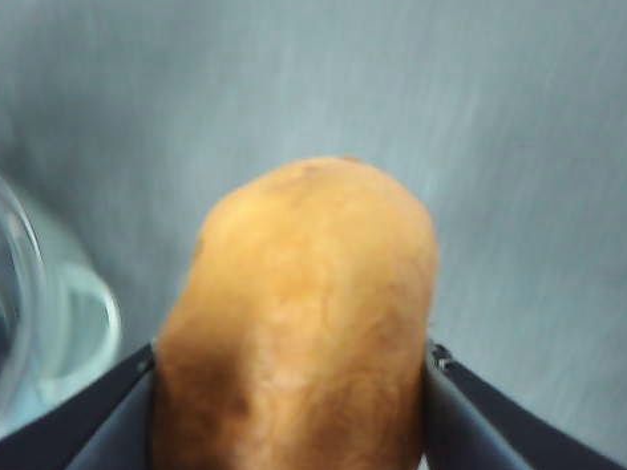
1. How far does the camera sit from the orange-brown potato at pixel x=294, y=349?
9.4 cm
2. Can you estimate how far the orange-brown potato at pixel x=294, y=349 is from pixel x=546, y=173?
45.6 cm
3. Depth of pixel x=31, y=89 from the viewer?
50.7 cm
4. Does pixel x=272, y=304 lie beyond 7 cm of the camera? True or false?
true
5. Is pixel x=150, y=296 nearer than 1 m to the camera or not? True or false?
true
